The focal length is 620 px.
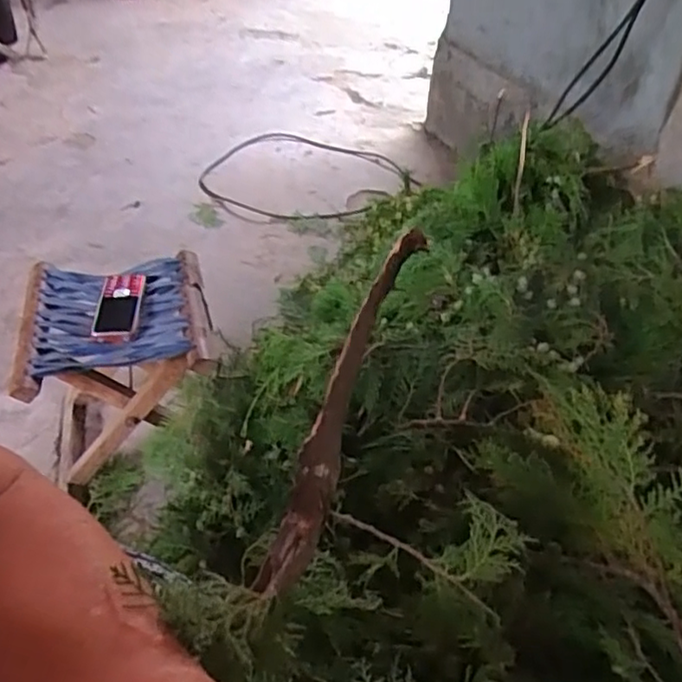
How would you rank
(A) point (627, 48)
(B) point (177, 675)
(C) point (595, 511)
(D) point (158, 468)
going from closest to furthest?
1. (B) point (177, 675)
2. (C) point (595, 511)
3. (D) point (158, 468)
4. (A) point (627, 48)

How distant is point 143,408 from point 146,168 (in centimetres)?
90.8

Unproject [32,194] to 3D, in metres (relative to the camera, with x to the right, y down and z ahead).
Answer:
(-0.714, -0.339, 1.432)

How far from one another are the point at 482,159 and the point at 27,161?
1152mm

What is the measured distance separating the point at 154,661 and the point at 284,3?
2.598 meters

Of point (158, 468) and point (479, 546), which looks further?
point (158, 468)

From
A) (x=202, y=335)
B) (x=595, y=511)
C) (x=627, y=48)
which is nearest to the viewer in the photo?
(x=595, y=511)

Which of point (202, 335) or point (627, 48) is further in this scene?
point (627, 48)

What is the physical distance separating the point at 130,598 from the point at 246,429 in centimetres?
55.4

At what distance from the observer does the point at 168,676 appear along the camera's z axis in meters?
0.239

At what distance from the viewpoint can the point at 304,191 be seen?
4.937 feet

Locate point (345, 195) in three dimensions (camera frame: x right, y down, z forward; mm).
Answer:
(12, -360, 1527)

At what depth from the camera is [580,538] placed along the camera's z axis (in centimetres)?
52.0

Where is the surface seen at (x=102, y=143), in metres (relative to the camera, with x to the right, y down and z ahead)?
(-0.640, -0.531, 1.662)

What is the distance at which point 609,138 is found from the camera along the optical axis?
1229 millimetres

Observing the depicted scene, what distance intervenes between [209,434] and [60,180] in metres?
0.978

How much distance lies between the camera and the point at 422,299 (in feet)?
2.791

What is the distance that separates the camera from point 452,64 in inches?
64.01

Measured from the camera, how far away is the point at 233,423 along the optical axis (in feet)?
2.687

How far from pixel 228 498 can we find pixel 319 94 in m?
1.430

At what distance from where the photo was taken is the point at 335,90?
189.5 centimetres

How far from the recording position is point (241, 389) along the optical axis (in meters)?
0.808

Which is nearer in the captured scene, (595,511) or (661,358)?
(595,511)
